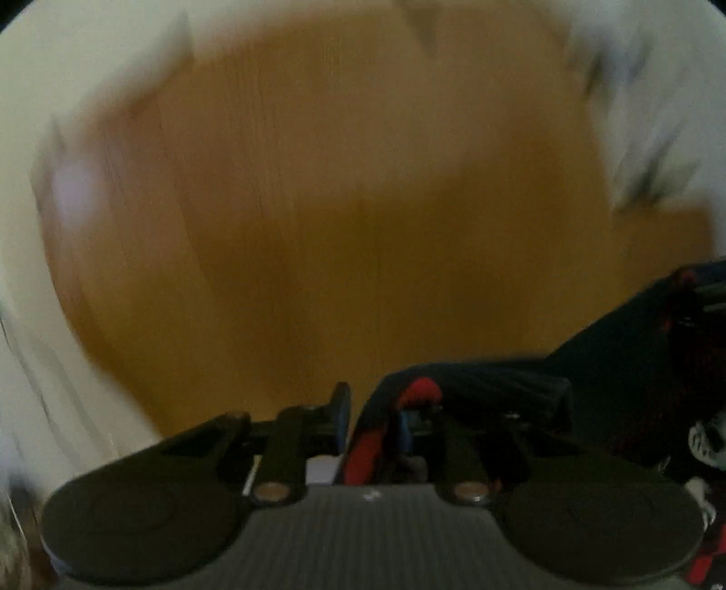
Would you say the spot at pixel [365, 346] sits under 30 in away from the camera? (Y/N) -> Y
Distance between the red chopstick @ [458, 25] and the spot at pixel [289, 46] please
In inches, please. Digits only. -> not in frame
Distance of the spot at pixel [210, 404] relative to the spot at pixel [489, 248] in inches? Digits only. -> 16.5
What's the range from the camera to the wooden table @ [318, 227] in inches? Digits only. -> 13.6
